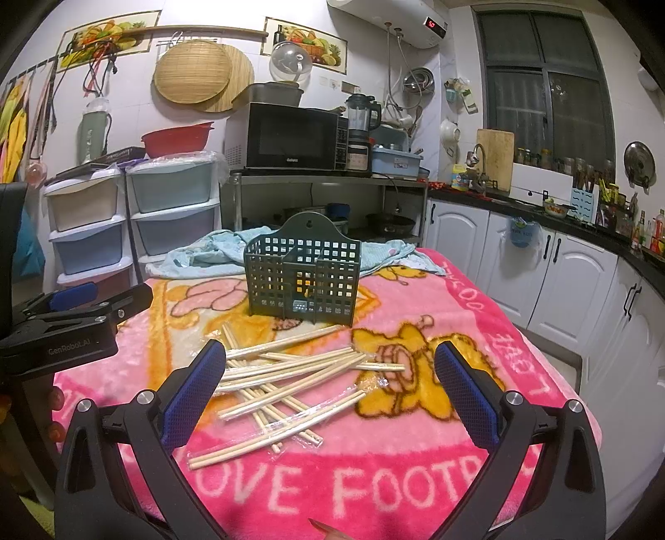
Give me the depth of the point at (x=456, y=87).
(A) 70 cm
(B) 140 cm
B

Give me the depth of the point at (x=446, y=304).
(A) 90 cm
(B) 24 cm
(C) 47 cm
C

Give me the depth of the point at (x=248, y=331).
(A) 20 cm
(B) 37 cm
B

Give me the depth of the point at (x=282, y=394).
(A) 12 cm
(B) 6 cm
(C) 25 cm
C

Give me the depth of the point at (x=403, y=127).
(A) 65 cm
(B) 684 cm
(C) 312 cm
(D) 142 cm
D

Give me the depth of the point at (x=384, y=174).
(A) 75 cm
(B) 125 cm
B

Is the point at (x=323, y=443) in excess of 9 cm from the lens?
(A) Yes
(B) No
A

